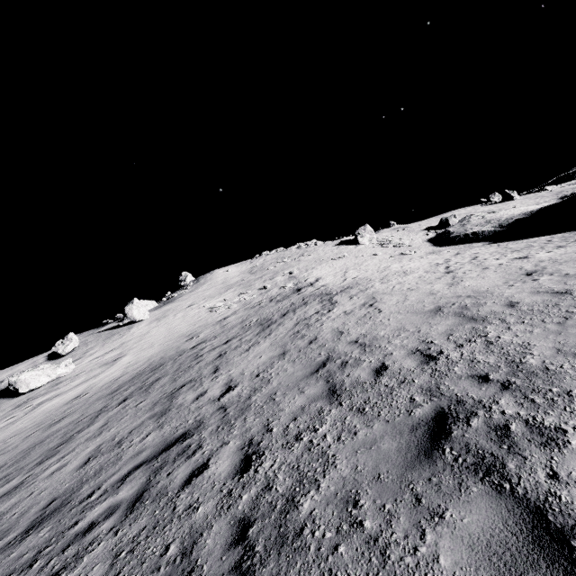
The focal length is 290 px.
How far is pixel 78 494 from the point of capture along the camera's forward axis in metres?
6.22

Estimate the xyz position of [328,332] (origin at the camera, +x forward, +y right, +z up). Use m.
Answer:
(10.45, 1.45, -1.62)

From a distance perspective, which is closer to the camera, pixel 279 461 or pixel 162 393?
pixel 279 461

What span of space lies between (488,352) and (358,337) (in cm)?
388

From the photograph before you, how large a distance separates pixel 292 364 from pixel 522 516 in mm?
6713

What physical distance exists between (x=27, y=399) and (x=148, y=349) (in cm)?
737

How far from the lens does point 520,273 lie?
34.9ft

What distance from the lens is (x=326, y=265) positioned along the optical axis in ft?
117

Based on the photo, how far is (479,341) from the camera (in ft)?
19.6

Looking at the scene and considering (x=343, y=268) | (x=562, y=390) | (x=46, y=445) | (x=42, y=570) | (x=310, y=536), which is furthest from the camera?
(x=343, y=268)

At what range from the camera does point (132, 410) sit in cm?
1025

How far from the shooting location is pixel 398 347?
7.07 m

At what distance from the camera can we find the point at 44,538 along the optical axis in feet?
16.7

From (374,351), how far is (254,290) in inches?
1002

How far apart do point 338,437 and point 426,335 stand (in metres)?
3.96

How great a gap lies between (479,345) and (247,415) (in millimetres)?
5178

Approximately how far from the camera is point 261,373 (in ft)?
29.6

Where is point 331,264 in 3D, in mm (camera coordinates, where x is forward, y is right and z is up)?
(36125, 5475, 2992)

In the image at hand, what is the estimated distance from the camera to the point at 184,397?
955 centimetres

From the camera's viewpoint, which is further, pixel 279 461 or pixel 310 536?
pixel 279 461

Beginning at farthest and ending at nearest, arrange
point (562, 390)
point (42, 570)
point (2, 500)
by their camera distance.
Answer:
point (2, 500)
point (42, 570)
point (562, 390)

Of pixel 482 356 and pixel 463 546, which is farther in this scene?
pixel 482 356

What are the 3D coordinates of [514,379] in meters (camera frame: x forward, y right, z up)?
(4.29, 3.37, -1.36)
